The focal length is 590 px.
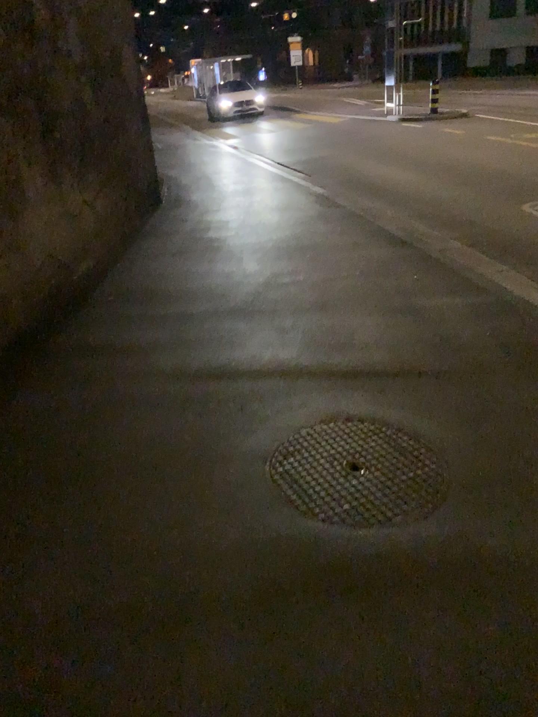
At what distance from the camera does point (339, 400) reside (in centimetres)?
288

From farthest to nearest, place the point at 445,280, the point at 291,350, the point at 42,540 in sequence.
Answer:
the point at 445,280
the point at 291,350
the point at 42,540

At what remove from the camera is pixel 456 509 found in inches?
83.3

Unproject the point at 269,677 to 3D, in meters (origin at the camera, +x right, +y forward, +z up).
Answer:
(0.00, 1.56, -0.86)

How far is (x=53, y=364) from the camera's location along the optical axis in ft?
11.2

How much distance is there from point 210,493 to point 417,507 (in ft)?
2.54

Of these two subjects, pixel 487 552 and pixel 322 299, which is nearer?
pixel 487 552

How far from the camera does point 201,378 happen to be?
3.15 meters

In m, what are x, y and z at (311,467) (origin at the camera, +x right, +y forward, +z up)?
(0.17, 2.40, -0.47)

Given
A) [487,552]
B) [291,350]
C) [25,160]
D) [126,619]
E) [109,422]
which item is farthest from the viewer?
[25,160]

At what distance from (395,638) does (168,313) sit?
111 inches

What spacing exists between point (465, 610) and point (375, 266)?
342 cm

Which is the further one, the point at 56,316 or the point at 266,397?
the point at 56,316

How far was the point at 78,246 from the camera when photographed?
16.1 ft

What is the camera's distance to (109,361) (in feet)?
11.2

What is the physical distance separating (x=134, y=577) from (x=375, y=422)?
127cm

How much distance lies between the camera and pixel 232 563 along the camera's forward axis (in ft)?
6.35

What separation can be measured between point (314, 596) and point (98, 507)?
0.92 m

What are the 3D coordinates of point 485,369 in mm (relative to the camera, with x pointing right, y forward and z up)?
(1123, 3076, -99)

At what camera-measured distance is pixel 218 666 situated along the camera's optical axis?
1.60m

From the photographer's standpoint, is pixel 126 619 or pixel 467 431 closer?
pixel 126 619

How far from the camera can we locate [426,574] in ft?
6.08

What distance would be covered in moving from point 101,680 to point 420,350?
2364mm
